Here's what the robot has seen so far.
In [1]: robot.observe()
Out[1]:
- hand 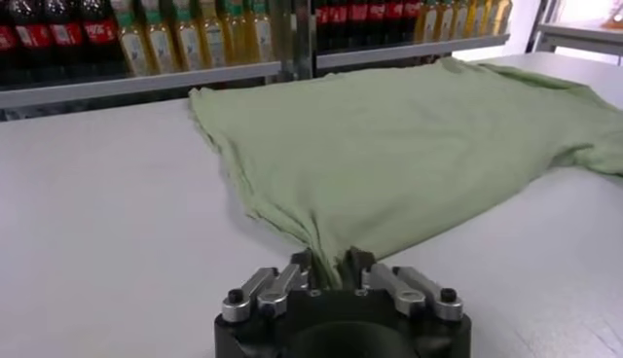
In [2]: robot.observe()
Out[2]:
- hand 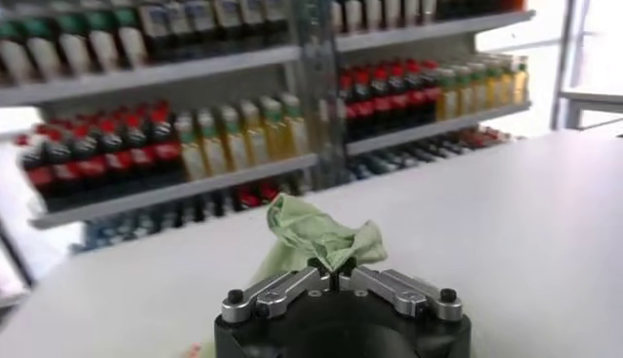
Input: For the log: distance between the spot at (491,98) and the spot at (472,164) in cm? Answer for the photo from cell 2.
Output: 78.4
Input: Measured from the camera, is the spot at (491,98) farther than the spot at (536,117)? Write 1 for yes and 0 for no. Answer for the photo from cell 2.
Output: 0
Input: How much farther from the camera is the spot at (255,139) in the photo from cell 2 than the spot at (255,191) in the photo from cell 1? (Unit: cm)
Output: 79.6
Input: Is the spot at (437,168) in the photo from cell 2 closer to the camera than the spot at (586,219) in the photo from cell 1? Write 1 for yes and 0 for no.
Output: 0
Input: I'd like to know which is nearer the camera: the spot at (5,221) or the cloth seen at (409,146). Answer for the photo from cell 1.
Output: spot at (5,221)
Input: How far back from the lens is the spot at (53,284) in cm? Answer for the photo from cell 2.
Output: 49.3
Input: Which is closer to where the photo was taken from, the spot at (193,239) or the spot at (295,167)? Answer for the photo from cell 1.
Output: spot at (193,239)
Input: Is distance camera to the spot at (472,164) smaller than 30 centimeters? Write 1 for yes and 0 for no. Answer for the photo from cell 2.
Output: 0
